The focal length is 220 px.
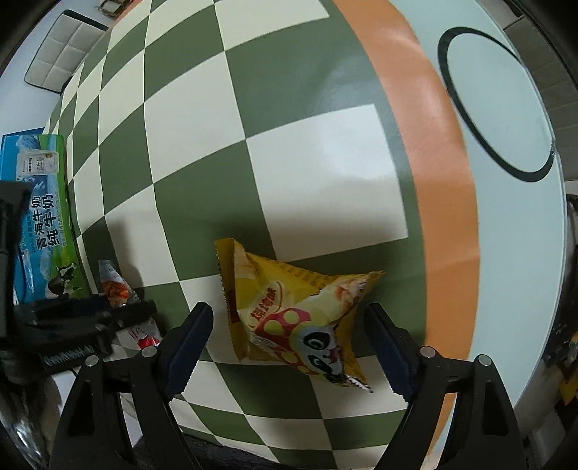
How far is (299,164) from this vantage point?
0.334 feet

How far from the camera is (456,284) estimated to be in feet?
0.31

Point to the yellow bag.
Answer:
(289, 307)

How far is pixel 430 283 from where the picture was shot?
100 millimetres

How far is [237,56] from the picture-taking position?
8.9 centimetres

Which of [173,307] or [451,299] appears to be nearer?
[451,299]

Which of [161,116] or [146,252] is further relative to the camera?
[146,252]

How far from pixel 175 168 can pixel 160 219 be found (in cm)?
3.5

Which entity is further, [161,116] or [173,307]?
[173,307]

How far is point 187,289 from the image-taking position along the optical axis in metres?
0.14

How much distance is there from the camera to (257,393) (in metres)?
0.15

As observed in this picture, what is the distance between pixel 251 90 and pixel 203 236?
0.280 feet

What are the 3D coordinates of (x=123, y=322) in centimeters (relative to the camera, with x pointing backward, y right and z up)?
(-12.8, -12.4, -5.8)

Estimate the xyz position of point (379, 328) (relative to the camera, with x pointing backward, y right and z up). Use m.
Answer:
(-0.088, 0.041, -0.037)

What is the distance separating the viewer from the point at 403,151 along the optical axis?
0.292 feet

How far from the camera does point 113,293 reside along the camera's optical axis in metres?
0.15

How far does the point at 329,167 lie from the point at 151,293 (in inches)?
6.02

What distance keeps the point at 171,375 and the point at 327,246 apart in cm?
8.9
